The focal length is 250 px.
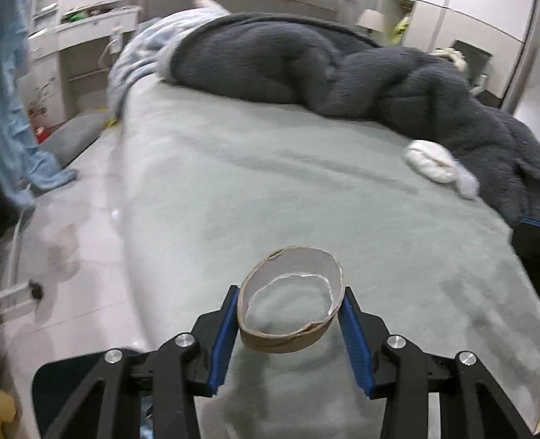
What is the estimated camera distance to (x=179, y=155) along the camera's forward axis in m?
0.254

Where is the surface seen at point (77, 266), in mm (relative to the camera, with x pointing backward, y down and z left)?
(-585, 131, 578)

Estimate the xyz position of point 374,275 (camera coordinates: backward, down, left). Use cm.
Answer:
(-16.4, 3.9, -7.3)

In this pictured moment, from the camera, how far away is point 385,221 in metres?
0.208

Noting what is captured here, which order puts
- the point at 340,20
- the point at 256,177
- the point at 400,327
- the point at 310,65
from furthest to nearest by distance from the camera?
1. the point at 340,20
2. the point at 310,65
3. the point at 256,177
4. the point at 400,327

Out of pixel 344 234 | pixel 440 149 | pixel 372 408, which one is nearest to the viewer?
pixel 372 408

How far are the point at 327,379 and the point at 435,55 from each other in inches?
86.25

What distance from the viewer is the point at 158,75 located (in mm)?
432

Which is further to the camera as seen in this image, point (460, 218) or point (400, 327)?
point (460, 218)

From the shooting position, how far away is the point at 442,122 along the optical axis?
12.42 inches

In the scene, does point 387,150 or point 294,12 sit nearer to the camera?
point 387,150

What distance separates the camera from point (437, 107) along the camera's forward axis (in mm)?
310

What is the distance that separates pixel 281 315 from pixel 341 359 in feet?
0.144

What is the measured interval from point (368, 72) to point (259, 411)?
0.438 metres

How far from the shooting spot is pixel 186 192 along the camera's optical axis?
0.703ft

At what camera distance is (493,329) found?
131 mm

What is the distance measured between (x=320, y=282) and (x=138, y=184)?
0.678 feet

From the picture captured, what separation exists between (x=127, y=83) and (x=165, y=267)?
2.005 ft

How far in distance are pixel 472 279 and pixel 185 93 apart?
0.487 m

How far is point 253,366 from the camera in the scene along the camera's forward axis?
0.119 m

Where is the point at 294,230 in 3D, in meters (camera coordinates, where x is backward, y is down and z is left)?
(-0.187, 0.008, -0.018)

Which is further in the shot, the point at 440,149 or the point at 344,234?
the point at 440,149

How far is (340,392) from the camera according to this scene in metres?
0.108
